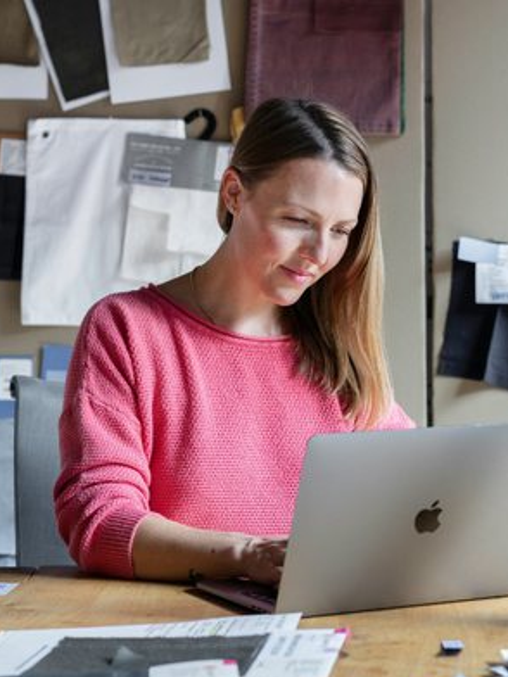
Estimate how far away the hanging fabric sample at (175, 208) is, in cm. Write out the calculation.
Edges: (158, 135), (158, 283)
Actual size ≈ 30.3 cm
Size in the image = 283 − 135 = 148 px
Focal length ≈ 1270 px
Distance from the camera = focal length × actual size / size in the image = 1270 × 30.3 / 148 = 260.0 cm
